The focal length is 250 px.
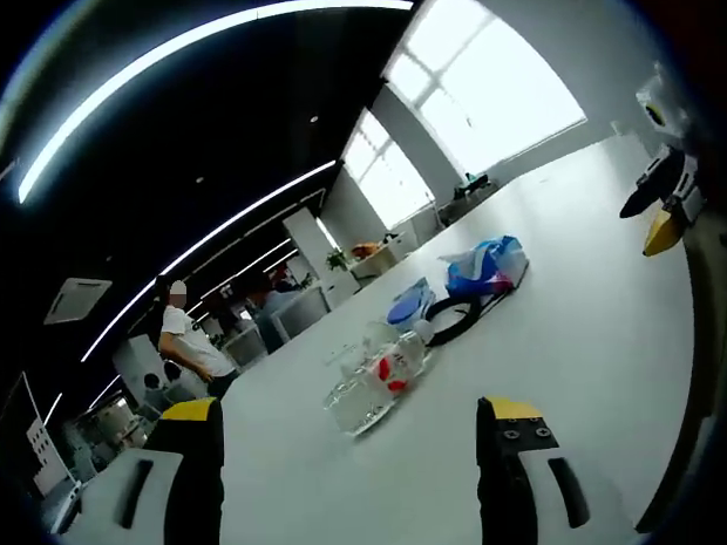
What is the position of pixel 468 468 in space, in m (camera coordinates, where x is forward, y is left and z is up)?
(0.134, -0.084, -0.150)

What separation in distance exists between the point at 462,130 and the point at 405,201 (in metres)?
2.038

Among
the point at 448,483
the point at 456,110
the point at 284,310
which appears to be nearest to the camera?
the point at 448,483

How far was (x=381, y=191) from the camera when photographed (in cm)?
498.9

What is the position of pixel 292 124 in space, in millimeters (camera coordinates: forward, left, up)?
(3503, 1163, 2497)

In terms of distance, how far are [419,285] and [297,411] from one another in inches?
15.83

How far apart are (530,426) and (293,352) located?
90.8 centimetres

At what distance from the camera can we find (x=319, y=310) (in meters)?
1.817

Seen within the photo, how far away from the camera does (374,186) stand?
510.5 cm

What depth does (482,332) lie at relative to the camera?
0.995 ft

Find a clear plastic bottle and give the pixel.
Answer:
(372, 382)

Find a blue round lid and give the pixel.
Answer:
[408, 306]

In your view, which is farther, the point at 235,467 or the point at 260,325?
the point at 260,325

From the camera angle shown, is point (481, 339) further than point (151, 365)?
No

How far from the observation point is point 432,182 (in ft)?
11.868

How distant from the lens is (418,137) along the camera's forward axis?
3.303 meters

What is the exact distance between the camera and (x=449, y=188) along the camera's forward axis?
3.368m

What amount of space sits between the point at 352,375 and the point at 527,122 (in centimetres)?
278.2

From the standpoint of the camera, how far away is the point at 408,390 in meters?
0.286

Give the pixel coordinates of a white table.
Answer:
[571,353]
